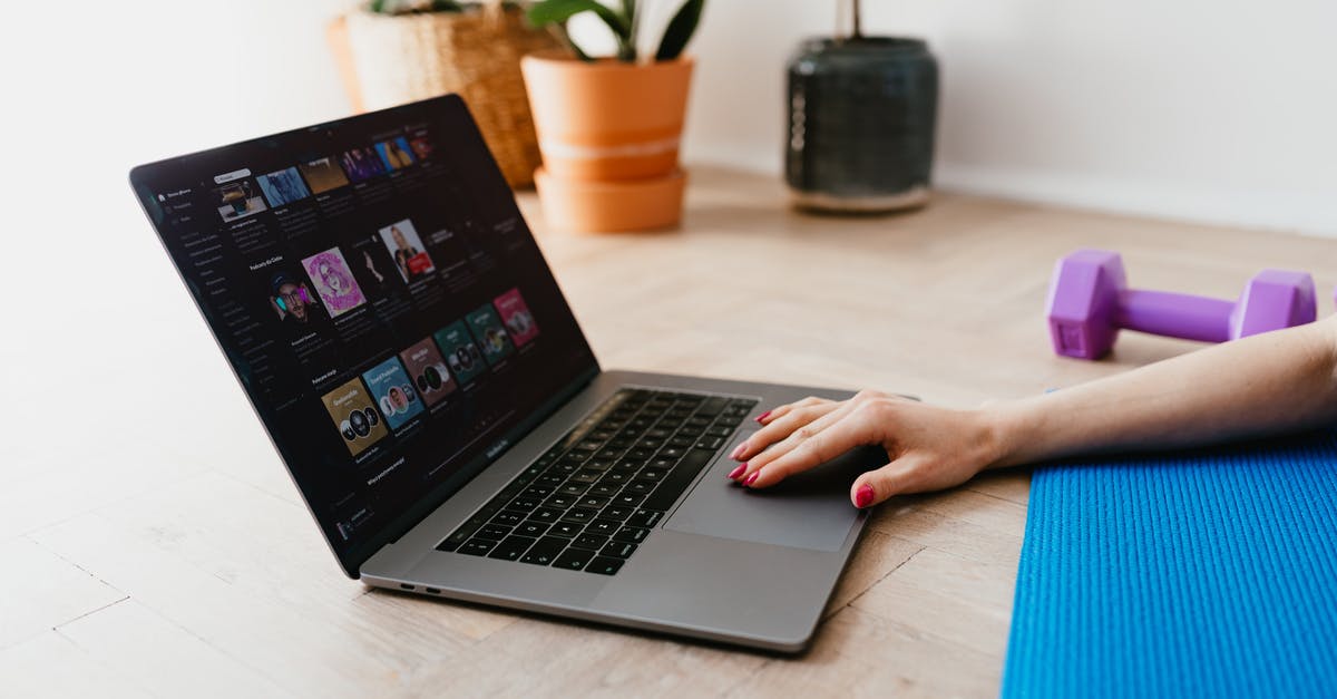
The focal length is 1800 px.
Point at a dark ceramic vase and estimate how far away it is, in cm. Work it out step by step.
Location: (861, 124)
Opposite edges: (849, 211), (871, 37)
Span in pixels = √((871 − 849)² + (211 − 37)²) = 175 px
Real span ≈ 16.2 cm
Depth = focal length × real span ÷ span in pixels = 1800 × 16.2 ÷ 175 = 166.6 cm
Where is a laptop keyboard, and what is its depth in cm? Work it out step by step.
Location: (603, 483)
Opposite edges: (437, 550), (750, 399)
Span in pixels = √((750 − 437)² + (550 − 399)²) = 348 px
Real span ≈ 18.1 cm
Depth = focal length × real span ÷ span in pixels = 1800 × 18.1 ÷ 348 = 93.6 cm
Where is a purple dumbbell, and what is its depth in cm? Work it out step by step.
Location: (1163, 312)
Opposite edges: (1045, 307), (1316, 307)
Span in pixels = 1316 − 1045 = 271 px
Real span ≈ 17.6 cm
Depth = focal length × real span ÷ span in pixels = 1800 × 17.6 ÷ 271 = 116.9 cm
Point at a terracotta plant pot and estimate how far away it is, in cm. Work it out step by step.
Location: (608, 141)
Opposite edges: (588, 64), (631, 229)
Span in pixels = √((631 − 588)² + (229 − 64)²) = 171 px
Real span ≈ 15.7 cm
Depth = focal length × real span ÷ span in pixels = 1800 × 15.7 ÷ 171 = 165.3 cm
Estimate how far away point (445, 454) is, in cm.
94.2
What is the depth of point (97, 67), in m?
1.56
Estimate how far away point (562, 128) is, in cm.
164.8
